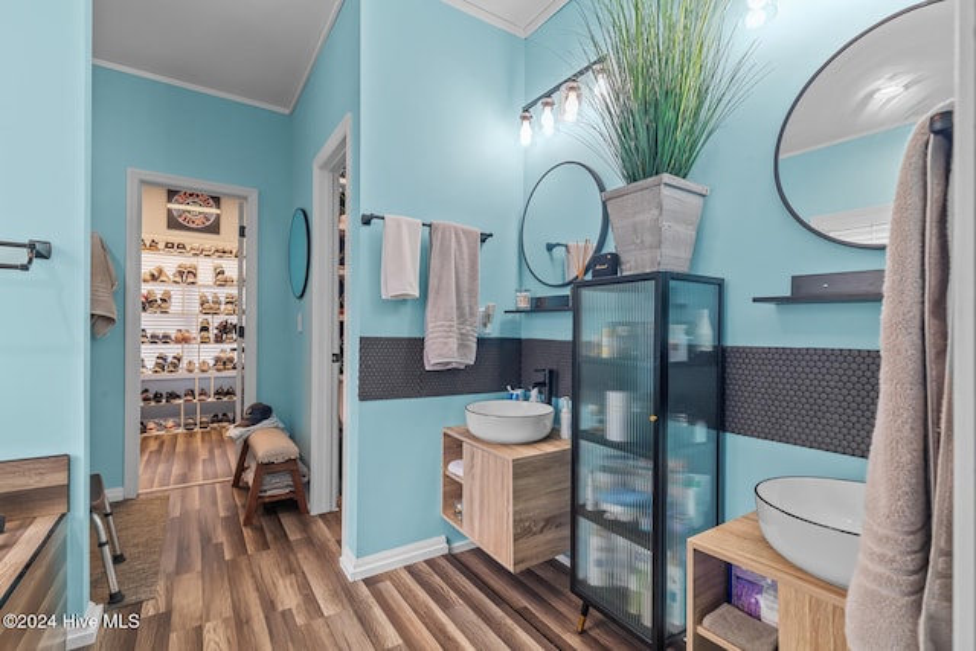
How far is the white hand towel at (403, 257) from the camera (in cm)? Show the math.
Opposite edges: (402, 216), (399, 299)
True size ≈ 38.1 cm
Size in pixels = sqrt((402 - 399)^2 + (299 - 216)^2) = 83 px
Focal length ≈ 450 px
Depth = focal length * true size / size in pixels = 450 * 38.1 / 83 = 206.6 cm
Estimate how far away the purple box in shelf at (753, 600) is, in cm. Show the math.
Opposite edges: (730, 565), (775, 627)
True size ≈ 22.5 cm
Size in pixels = sqrt((775 - 730)^2 + (627 - 565)^2) = 77 px
Depth = focal length * true size / size in pixels = 450 * 22.5 / 77 = 131.5 cm
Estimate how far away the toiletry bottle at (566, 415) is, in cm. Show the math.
Opposite edges: (565, 396), (565, 440)
True size ≈ 20.0 cm
Size in pixels = 440 - 396 = 44 px
Depth = focal length * true size / size in pixels = 450 * 20.0 / 44 = 204.5 cm
